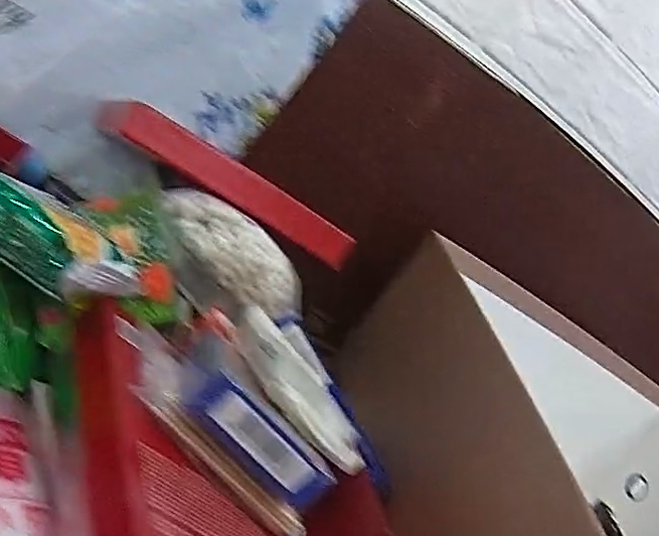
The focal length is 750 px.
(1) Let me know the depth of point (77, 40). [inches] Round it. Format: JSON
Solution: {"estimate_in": 16}
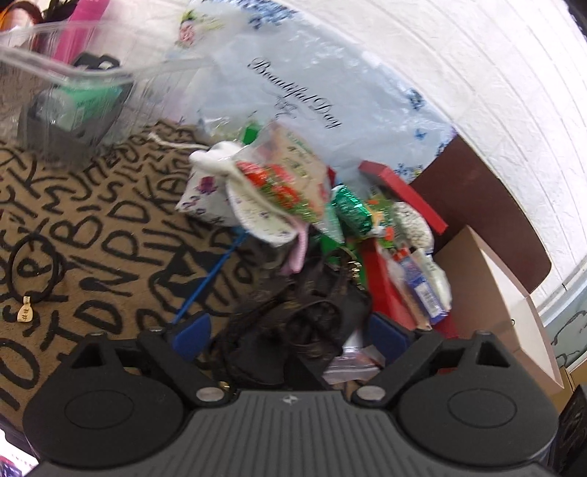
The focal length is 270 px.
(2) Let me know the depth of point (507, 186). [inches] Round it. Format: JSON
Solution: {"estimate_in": 17}
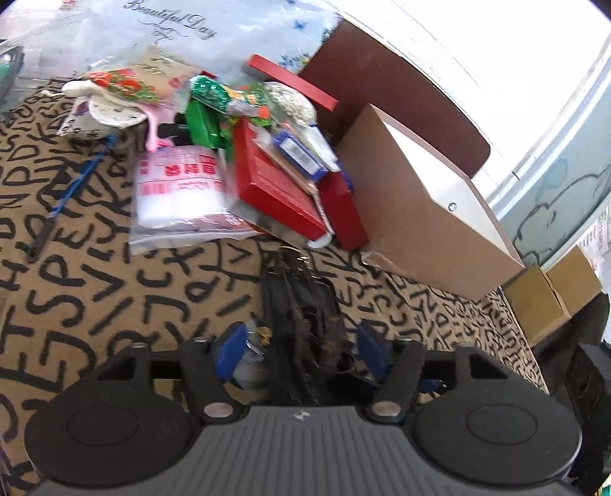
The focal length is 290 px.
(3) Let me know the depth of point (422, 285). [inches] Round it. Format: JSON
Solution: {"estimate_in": 15}
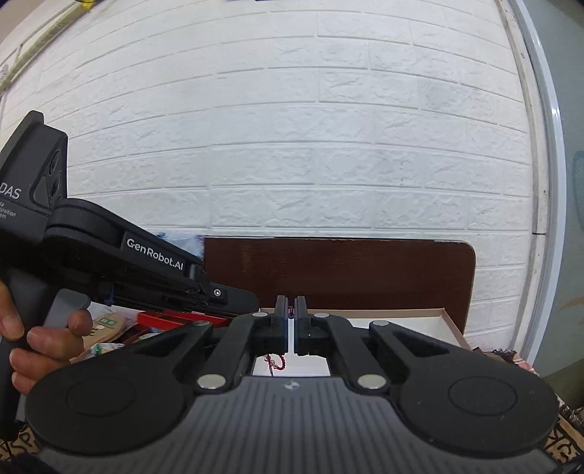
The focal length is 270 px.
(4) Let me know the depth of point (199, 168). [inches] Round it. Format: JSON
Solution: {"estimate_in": 19}
